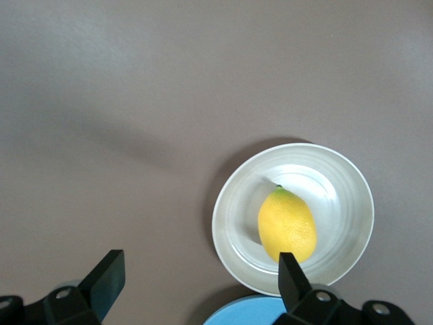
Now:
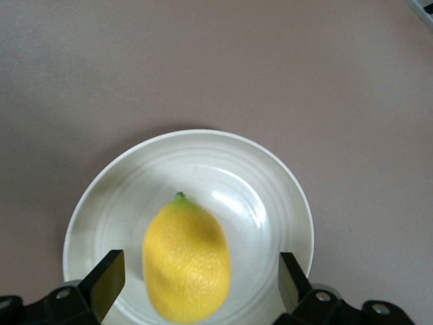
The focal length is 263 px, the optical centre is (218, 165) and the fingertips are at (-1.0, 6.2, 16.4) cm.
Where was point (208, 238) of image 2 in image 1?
[303, 213]
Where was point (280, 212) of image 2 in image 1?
[347, 192]
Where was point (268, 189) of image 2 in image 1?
[337, 176]
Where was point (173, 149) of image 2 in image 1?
[270, 156]
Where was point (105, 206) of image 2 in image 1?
[230, 196]
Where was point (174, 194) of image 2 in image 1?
[275, 186]
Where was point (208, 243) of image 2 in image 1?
[303, 217]
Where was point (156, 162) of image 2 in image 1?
[259, 166]
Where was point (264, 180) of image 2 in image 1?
[334, 171]
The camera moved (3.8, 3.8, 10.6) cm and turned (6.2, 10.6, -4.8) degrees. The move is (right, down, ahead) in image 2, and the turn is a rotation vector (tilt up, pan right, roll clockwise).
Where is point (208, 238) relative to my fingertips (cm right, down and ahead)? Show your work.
In image 1: (303, 213)
Lens distortion: small
Corrected for the turn = (303, 213) rotated by (-6.2, -10.6, 4.8) degrees = (248, 246)
Disparity in x = 248 - 208 = 40 px
Pixels from centre = 248 - 218 = 30 px
Depth = (focal length · move right - pixels from centre · move ahead) / disparity = (263 · 3.8 - 30 · 10.6) / 40 = (999.4 - 318) / 40 = 681.4 / 40 = 17.0 cm
Right of the camera = (x - centre x) · depth / focal length = (208 - 218) · 17.0 / 263 = -0.6 cm
Down from the camera = (y - centre y) · depth / focal length = (238 - 165) · 17.0 / 263 = 4.7 cm
Offset = (right, down, depth) - fingertips = (-0.6, 4.7, 17.0) - (-1.0, 6.2, 16.4) = (0.4, -1.5, 0.6) cm
Between the fingers? maybe
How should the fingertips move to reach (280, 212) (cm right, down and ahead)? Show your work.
In image 1: (347, 192)
Lens distortion: small
Corrected for the turn = (347, 192) rotated by (-6.2, -10.6, 4.8) degrees = (289, 227)
Disparity in y = 227 - 212 = 15 px
Pixels from centre = 227 - 165 = 62 px
Depth = (focal length · move down - pixels from centre · move ahead) / disparity = (263 · 3.8 - 62 · 10.6) / 15 = (999.4 - 657.2) / 15 = 342.2 / 15 = 22.8 cm
Right of the camera = (x - centre x) · depth / focal length = (280 - 218) · 22.8 / 263 = 5.4 cm
Down from the camera = (y - centre y) · depth / focal length = (212 - 165) · 22.8 / 263 = 4.1 cm
Offset = (right, down, depth) - fingertips = (5.4, 4.1, 22.8) - (-1.0, 6.2, 16.4) = (6.4, -2.1, 6.4) cm
Between the fingers? no
